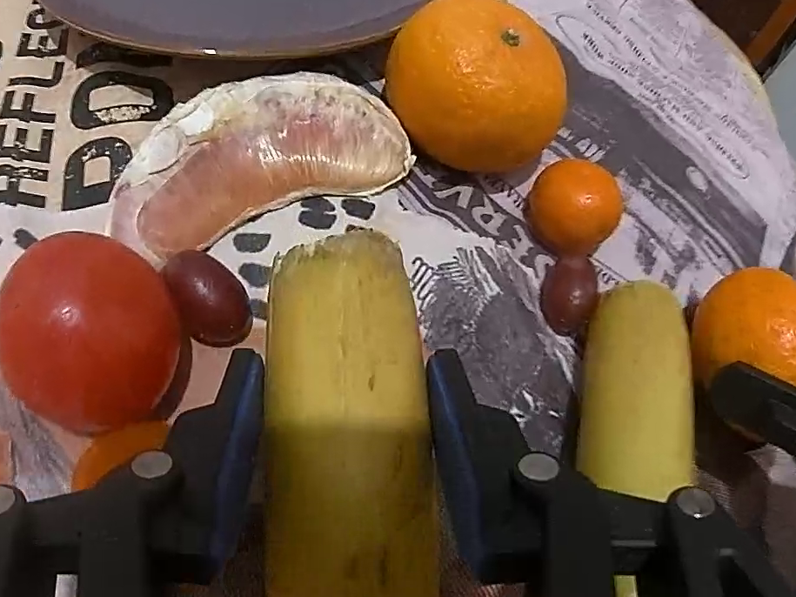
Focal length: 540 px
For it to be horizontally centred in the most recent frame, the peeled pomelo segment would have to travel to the right.
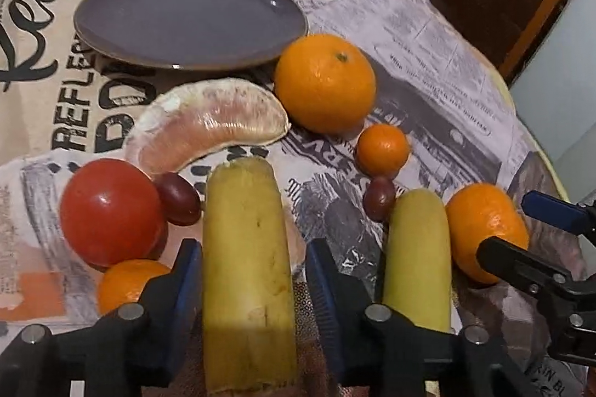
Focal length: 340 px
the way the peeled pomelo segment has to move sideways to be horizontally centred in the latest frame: right.
